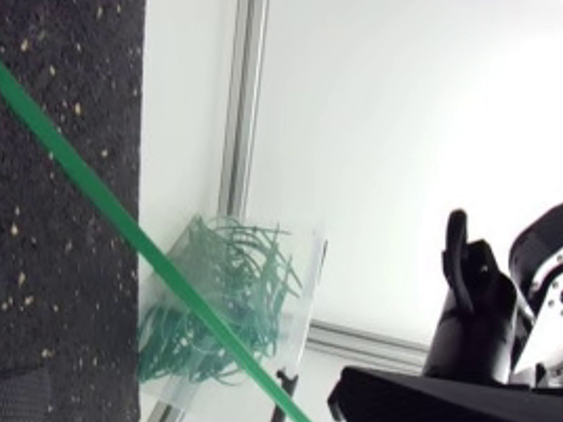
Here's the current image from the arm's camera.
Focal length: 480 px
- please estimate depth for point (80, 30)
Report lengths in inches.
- 9.8 in
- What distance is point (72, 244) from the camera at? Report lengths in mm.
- 294 mm
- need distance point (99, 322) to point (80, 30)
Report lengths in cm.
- 23.1 cm
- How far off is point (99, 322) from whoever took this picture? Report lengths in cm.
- 36.1 cm
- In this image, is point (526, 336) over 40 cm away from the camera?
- no
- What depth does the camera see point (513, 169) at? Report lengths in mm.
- 721 mm
